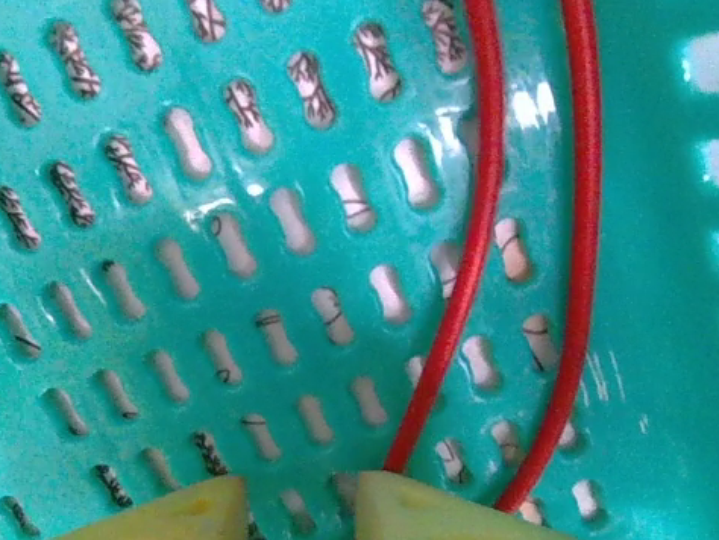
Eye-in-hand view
Input: Could you tell me the side and height adjustment to line the gripper up with the teal basket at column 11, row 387? Use a full sentence.
Output: 0.046 m to the left and 0.017 m up should do it.
Input: depth of the teal basket
Tell me briefly.
Output: Around 0.092 m.
